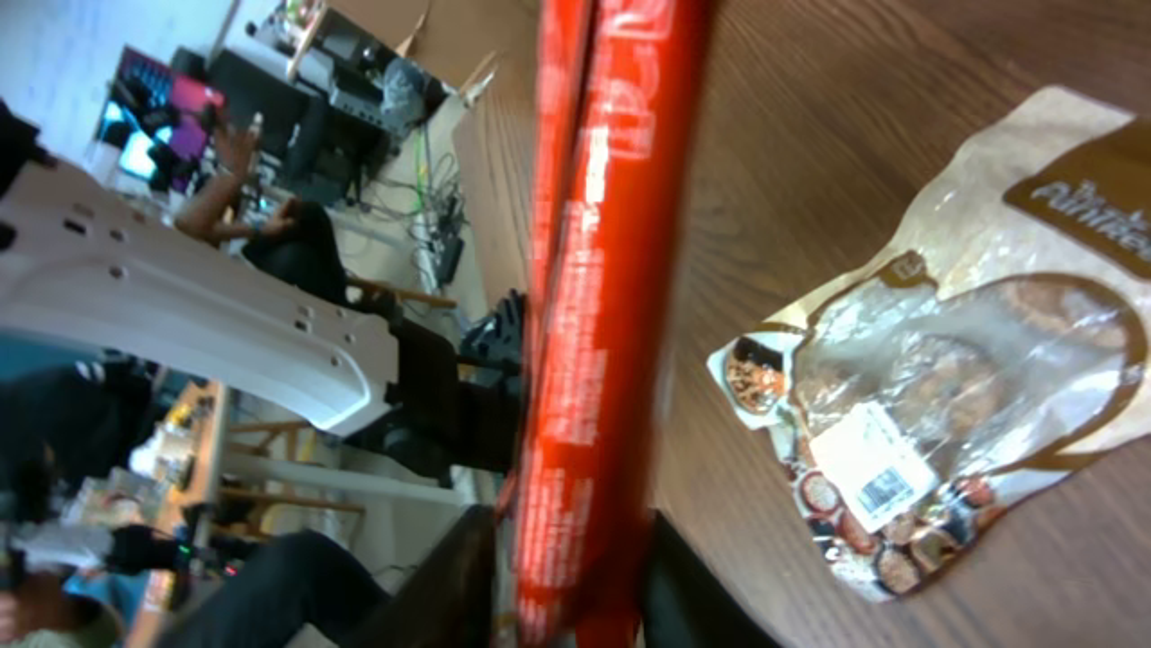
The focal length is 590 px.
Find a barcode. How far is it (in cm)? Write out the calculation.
Pixel: (885, 488)
Endpoints: (863, 507), (903, 478)
Apparent size = √((903 - 863)² + (507 - 478)²) = 49 px
Actual size ≈ 2.2 cm
Depth = focal length × actual size / apparent size = 590 × 2.2 / 49 = 26.5 cm
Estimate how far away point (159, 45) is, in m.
3.901
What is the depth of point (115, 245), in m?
0.254
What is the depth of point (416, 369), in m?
0.380
